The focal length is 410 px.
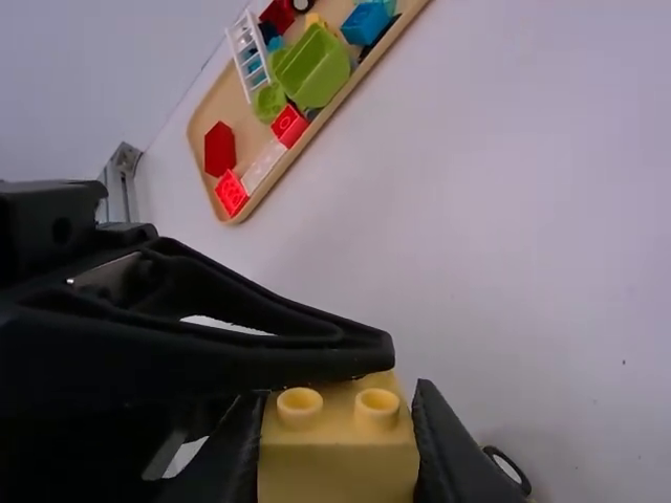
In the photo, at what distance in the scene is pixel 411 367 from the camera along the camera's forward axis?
257 millimetres

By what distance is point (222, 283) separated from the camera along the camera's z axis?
117mm

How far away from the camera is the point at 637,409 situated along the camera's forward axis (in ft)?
0.590

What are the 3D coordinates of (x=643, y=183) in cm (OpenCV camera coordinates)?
(15.6, -3.7, 20.7)

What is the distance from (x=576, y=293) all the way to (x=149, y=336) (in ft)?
0.681

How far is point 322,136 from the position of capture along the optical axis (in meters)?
0.394

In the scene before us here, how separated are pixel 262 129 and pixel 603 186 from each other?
0.342 metres

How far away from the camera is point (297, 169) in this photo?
40.4cm

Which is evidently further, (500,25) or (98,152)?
(98,152)

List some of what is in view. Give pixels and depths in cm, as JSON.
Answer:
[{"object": "yellow block", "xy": [338, 467], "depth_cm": 7.8}]

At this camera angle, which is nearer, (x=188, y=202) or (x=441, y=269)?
(x=441, y=269)

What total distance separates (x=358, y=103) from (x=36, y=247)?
1.060 feet

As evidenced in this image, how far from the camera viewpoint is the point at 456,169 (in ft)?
0.929

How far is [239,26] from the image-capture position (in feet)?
1.582

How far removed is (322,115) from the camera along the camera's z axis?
1.252 feet

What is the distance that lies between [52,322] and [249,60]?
461 millimetres

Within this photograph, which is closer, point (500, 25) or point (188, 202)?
point (500, 25)

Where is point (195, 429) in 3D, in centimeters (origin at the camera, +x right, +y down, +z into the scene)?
(-4.3, 5.3, 12.5)
